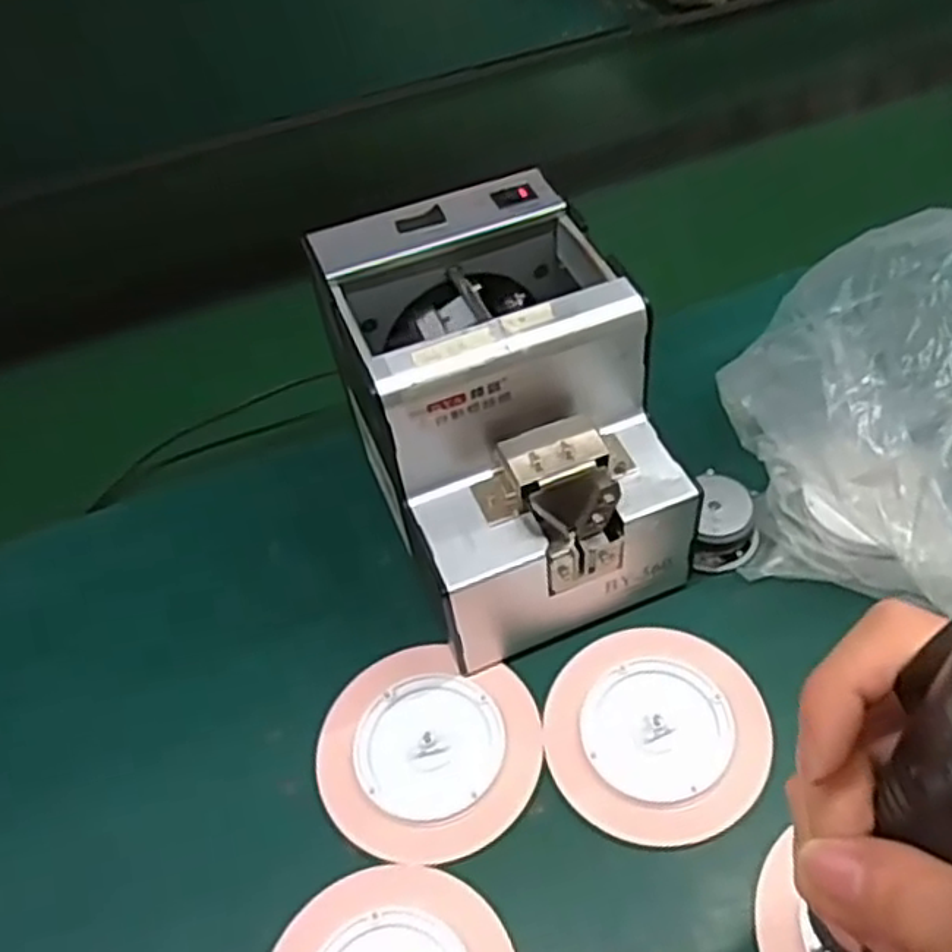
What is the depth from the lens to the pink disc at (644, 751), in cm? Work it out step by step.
Edges: (543, 736), (773, 736)
True size across the line of sight ≈ 10.6 cm
Size in pixels = 773 − 543 = 230 px
Focal length ≈ 890 px
Distance from the camera = focal length × true size / size in pixels = 890 × 10.6 / 230 = 41.0 cm
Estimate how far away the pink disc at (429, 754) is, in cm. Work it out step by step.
Edges: (315, 754), (544, 756)
True size across the line of sight ≈ 10.5 cm
Size in pixels = √((544 − 315)² + (756 − 754)²) = 229 px
Distance from the camera = focal length × true size / size in pixels = 890 × 10.5 / 229 = 40.8 cm
